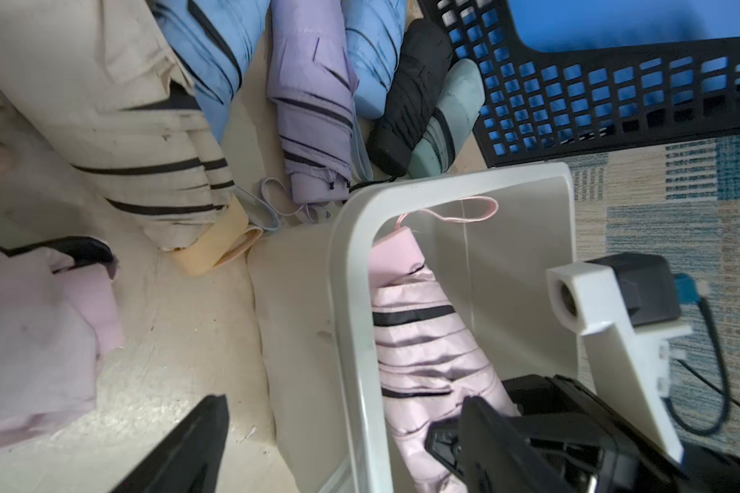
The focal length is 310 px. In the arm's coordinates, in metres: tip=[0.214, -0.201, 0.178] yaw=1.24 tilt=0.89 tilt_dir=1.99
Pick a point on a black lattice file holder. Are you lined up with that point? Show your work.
Black lattice file holder: pixel (613, 99)
Spot straight below the gripper: (192, 330)
Gap right in the image ~ 0.376 m
Gap up in the image ~ 0.213 m
Image right, in the arm's axes = (cos(yaw), sin(yaw)) = (cos(1.24), sin(1.24)) = (0.325, 0.946)
Image up, in the arm's axes = (-sin(yaw), cos(yaw)) = (-0.946, 0.325)
Move = gap right * image right + gap up * image up = 0.376 * (0.325, 0.946) + 0.213 * (-0.946, 0.325) = (-0.079, 0.425) m
Goal = tip + move = (0.214, -0.201) + (-0.079, 0.425) = (0.135, 0.224) m
Length of the move = sqrt((-0.079)**2 + 0.425**2) = 0.432 m
Lined up (within 0.02 m)? 0.432 >= 0.02, so no
